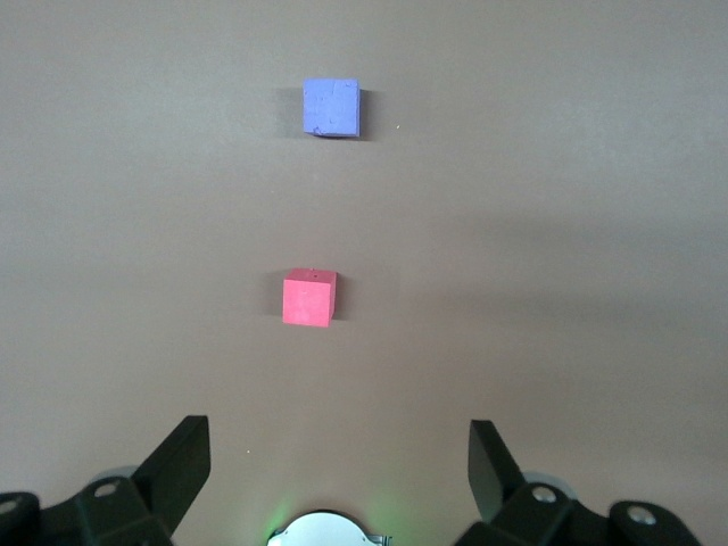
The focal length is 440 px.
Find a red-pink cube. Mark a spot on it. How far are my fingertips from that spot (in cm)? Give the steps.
Where the fingertips would meet: at (339, 444), depth ≈ 16.4 cm
Red-pink cube: at (309, 289), depth ≈ 56.0 cm
Ahead = object depth − fingertip depth = 56.0 − 16.4 = 39.6 cm
Right of the fingertips ≈ -6.3 cm
Down from the fingertips ≈ -4.8 cm
Distance = √(ahead² + right² + down²) = √(39.6² + (-6.3)² + (-4.8)²) = 40.4 cm
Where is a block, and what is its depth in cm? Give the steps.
Position in the image: (330, 99)
Edge pixels: (331, 79), (331, 135)
Span in pixels = 135 − 79 = 56 px
Physical span ≈ 6.2 cm
Distance from the camera = focal length × physical span / span in pixels = 440 × 6.2 / 56 = 48.7 cm
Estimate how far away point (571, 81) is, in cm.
53.3
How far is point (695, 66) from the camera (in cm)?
52.3
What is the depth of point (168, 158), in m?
0.580
